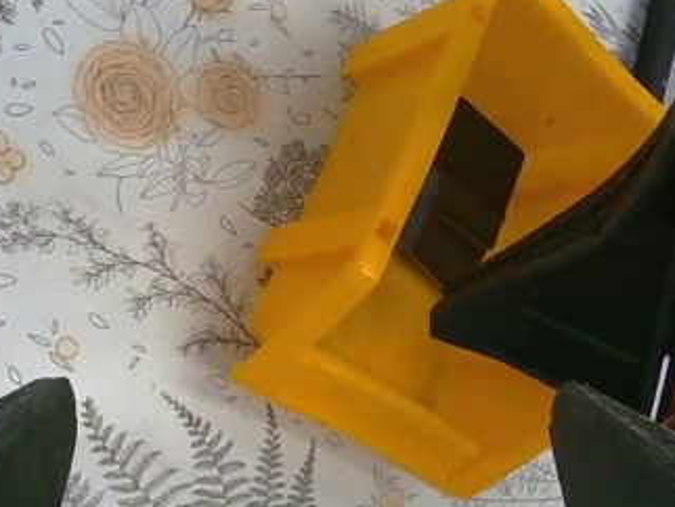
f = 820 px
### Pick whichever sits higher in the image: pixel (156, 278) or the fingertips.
Pixel (156, 278)

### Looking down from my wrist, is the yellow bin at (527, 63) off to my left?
Nope

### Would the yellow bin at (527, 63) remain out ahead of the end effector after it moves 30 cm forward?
Nope

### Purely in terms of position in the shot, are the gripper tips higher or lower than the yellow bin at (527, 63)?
Lower

